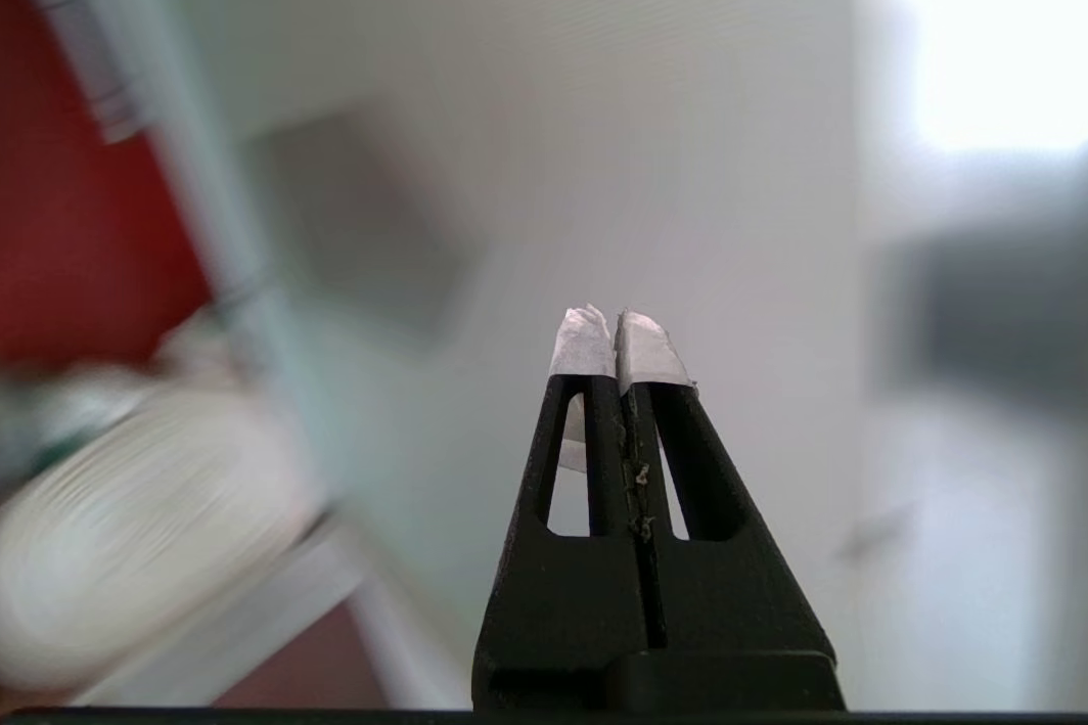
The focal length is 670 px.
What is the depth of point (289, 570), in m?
0.650
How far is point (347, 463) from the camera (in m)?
0.635
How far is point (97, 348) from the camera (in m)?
0.641
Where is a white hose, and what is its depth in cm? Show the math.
Position in the image: (134, 520)
Opposite edges: (69, 458), (178, 619)
Apparent size = √((178 - 69)² + (619 - 458)²) = 194 px
Actual size ≈ 17.4 cm
Depth = focal length · actual size / apparent size = 670 · 17.4 / 194 = 60.1 cm
